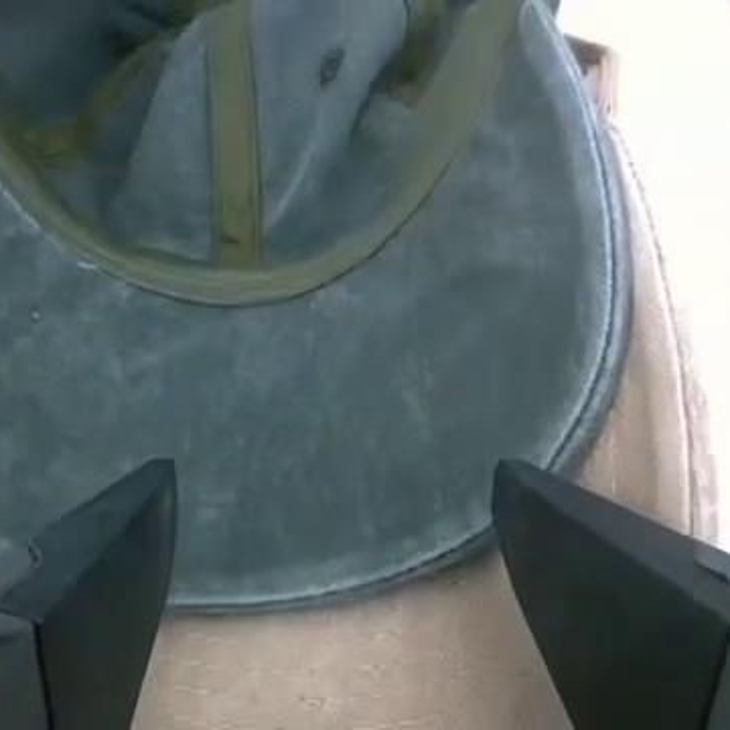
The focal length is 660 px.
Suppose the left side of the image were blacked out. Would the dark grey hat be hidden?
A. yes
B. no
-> A.
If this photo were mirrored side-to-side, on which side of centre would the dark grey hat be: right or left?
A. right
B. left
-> A.
